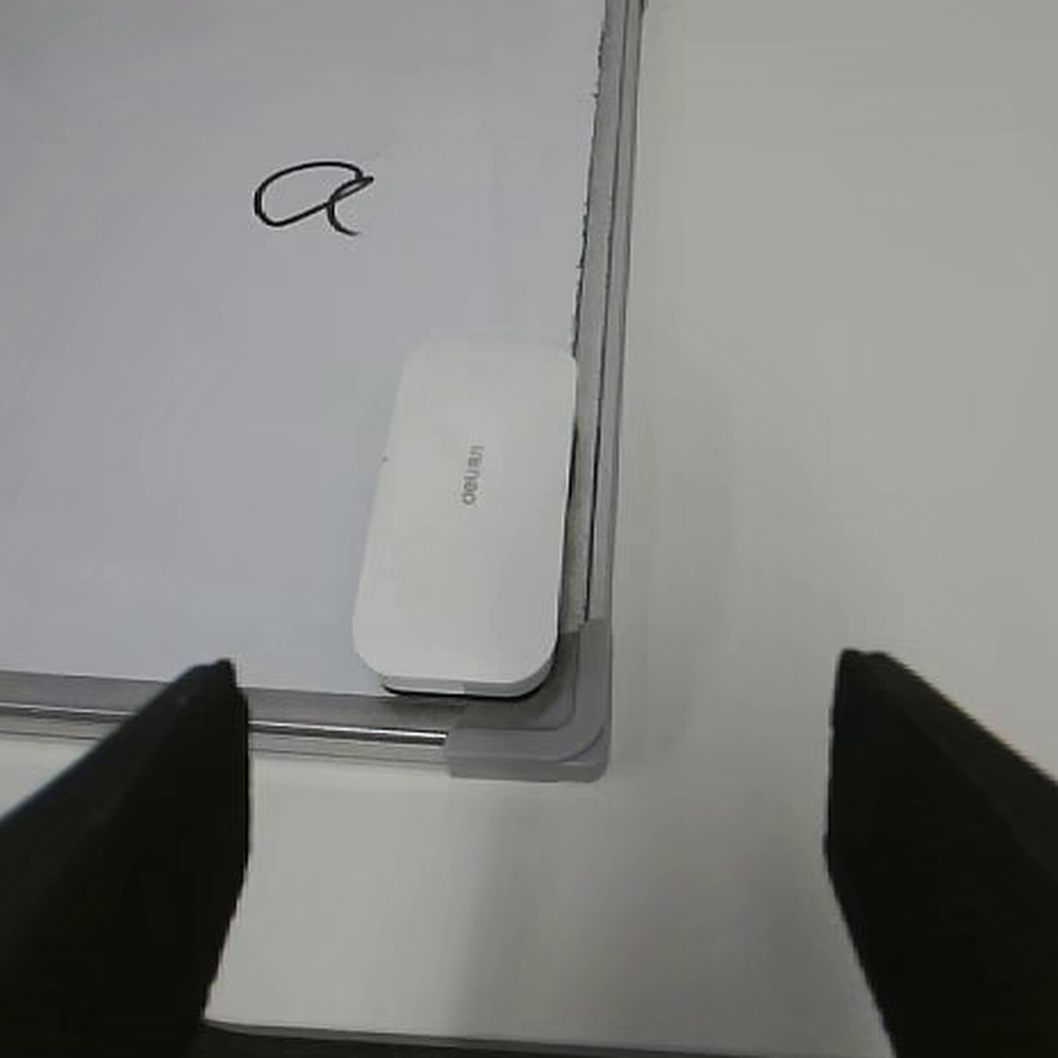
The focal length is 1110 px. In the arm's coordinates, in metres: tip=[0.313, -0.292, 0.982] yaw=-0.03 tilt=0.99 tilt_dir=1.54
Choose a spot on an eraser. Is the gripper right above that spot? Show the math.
Eraser: at (467, 519)
Where the gripper would land: (526, 1016)
Gap right in the picture ≈ -0.017 m
Gap up in the picture ≈ 0.139 m
Picture right, in the arm's axes = (cos(yaw), sin(yaw)) = (cos(-0.03), sin(-0.03)) = (1.000, -0.030)
Picture up, in the arm's axes = (-sin(yaw), cos(yaw)) = (0.030, 1.000)
Move = gap right * picture right + gap up * picture up = -0.017 * (1.000, -0.030) + 0.139 * (0.030, 1.000) = (-0.013, 0.140) m
New position = tip + move = (0.313, -0.292) + (-0.013, 0.140) = (0.300, -0.152) m
Distance to move = sqrt((-0.013)^2 + 0.140^2) = 0.141 m
Lined up (within 0.02 m)? 0.141 >= 0.02, so no
